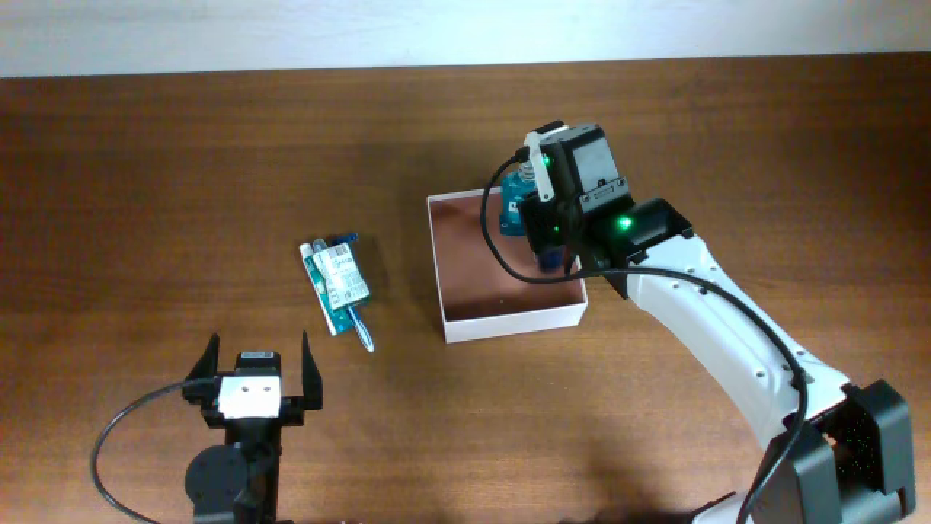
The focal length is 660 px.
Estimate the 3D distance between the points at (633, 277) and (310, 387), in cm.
37.7
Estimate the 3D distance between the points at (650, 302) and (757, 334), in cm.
9.4
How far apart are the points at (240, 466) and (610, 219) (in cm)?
39.6
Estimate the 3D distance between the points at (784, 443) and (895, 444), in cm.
7.9
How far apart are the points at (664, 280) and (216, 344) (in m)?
0.499
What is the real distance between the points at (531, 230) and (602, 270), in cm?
17.3
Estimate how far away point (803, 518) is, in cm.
42.6
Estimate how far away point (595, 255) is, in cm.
57.2
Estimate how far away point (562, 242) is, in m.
0.747
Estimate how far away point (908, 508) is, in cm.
45.5
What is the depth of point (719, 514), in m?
0.620
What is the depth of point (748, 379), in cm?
46.4
